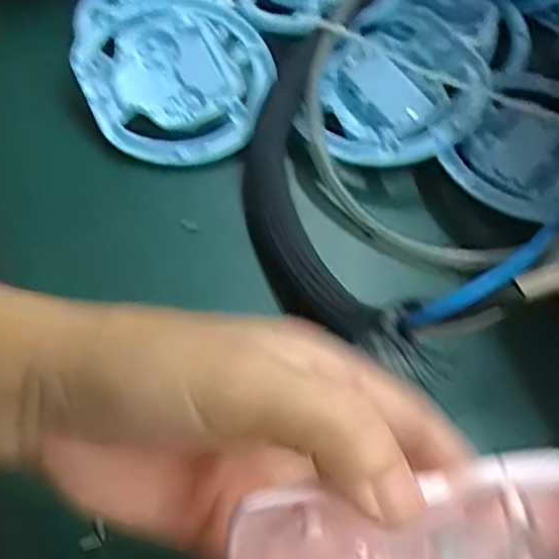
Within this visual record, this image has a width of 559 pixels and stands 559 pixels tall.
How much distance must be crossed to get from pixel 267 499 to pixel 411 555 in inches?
1.85

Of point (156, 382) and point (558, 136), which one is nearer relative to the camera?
point (156, 382)

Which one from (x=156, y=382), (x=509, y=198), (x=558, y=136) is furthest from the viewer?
(x=558, y=136)

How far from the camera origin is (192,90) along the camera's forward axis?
0.417m

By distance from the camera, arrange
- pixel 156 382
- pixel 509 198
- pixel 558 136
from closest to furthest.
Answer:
pixel 156 382 < pixel 509 198 < pixel 558 136

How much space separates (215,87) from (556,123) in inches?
7.41

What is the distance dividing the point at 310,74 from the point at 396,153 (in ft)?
0.210

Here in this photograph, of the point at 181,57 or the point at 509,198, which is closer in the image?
the point at 509,198

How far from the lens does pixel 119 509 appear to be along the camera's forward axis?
210 mm

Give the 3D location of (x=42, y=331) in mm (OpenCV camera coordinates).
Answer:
(-64, 14, 197)

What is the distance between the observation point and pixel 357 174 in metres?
0.406

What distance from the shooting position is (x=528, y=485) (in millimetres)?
176

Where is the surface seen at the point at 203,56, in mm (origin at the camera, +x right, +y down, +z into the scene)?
(-42, -124, 416)

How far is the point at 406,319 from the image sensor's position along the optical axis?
304mm

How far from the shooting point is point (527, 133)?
1.371 feet

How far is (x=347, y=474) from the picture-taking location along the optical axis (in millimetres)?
168

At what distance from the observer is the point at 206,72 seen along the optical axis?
414 millimetres

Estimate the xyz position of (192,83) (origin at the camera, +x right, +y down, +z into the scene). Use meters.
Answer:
(-0.048, -0.109, 0.416)

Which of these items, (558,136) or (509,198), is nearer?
(509,198)

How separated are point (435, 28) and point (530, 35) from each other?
0.069 m

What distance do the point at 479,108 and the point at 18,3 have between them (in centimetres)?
29.1

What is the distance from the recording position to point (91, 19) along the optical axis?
43.3cm
